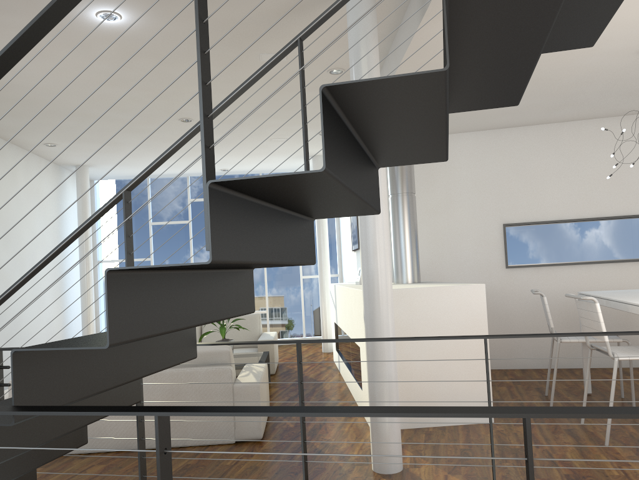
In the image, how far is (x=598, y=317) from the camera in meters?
2.90

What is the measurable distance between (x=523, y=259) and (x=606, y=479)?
9.59 feet

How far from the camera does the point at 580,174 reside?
16.2ft

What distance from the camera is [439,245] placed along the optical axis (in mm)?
5198

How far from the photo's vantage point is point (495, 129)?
5.09 meters

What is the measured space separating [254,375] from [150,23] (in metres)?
2.14

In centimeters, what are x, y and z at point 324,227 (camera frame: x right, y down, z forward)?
(6, -33, 676)

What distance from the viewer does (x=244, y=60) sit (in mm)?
3687

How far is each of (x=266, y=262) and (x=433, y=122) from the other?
0.56 metres

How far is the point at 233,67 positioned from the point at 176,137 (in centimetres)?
198

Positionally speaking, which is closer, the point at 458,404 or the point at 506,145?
the point at 458,404

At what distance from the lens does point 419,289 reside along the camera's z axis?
133 inches

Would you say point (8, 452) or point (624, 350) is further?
point (624, 350)

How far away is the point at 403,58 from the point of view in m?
3.26

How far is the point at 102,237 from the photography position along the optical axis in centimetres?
764

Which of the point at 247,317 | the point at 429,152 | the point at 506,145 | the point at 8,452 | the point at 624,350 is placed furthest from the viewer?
the point at 247,317

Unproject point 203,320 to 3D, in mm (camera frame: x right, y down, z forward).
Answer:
(-343, 194, 1632)

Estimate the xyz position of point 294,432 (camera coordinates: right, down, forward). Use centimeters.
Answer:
(-15, 109, 339)

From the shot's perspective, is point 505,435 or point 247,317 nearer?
point 505,435

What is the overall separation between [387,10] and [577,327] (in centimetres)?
331

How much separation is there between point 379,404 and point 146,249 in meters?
5.76

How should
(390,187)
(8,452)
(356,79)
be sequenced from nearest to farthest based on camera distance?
(8,452)
(356,79)
(390,187)

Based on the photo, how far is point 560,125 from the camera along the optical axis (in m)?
4.98
